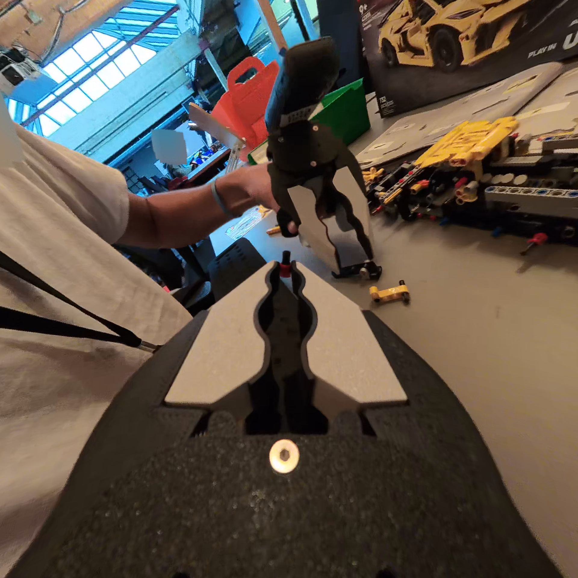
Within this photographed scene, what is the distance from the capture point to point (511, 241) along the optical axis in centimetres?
19.8

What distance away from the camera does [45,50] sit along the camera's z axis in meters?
3.51

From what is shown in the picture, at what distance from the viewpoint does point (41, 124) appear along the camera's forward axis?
4672mm

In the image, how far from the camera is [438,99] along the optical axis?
19.17 inches

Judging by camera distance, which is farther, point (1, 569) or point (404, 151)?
point (404, 151)

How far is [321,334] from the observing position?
0.275ft

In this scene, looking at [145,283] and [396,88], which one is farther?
[396,88]

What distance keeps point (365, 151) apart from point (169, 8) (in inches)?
282.59

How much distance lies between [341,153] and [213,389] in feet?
0.89

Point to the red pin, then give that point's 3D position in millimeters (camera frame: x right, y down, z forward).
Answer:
(284, 269), at (-3, -11, 144)

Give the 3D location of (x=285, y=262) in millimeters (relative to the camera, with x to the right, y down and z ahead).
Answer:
(-2, -16, 147)

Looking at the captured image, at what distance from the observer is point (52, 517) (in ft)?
0.15

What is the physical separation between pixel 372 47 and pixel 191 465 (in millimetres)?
744

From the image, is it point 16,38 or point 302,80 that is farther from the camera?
point 16,38

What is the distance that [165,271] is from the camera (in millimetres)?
1099

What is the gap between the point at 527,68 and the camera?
14.67 inches

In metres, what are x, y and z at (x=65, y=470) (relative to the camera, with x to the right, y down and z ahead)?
(-0.136, 0.111, 0.148)

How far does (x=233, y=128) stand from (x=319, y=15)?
88.7cm
